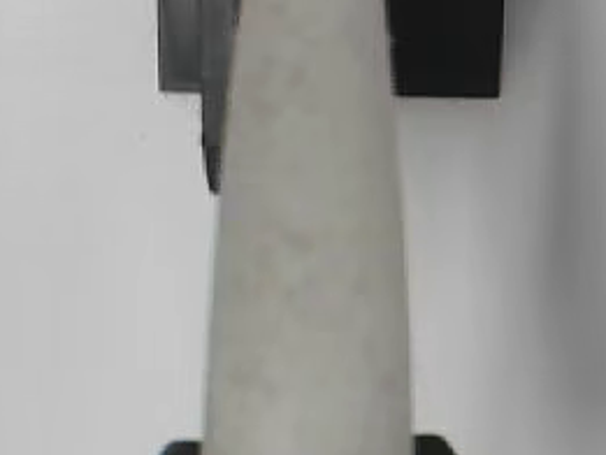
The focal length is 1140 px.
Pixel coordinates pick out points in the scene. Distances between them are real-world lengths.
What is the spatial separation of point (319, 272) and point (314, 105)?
0.015 metres

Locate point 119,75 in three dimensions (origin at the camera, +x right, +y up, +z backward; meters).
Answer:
(-0.042, 0.035, -0.266)

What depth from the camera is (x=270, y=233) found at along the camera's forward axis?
92 mm

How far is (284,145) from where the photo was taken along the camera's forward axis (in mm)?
95

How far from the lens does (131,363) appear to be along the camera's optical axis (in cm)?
28.4

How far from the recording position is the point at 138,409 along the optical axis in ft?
0.942

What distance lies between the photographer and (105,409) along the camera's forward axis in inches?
11.33

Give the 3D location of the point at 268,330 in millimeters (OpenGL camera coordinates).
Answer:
(-3, -8, -88)

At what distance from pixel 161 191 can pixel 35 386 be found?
0.202 feet

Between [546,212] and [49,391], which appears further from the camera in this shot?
[49,391]

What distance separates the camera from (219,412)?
0.293ft

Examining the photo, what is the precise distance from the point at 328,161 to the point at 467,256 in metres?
0.180

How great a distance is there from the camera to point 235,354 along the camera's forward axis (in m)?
0.089

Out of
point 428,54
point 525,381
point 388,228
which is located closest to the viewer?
point 388,228

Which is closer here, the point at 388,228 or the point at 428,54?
the point at 388,228

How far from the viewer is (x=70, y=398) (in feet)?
0.944

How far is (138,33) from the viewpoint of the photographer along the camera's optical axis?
0.263m

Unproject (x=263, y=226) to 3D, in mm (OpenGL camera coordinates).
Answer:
(-3, 0, -92)

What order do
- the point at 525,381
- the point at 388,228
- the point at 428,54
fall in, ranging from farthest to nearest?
the point at 525,381 > the point at 428,54 > the point at 388,228

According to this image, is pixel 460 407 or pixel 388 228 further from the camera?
pixel 460 407

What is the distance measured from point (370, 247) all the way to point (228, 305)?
0.012m
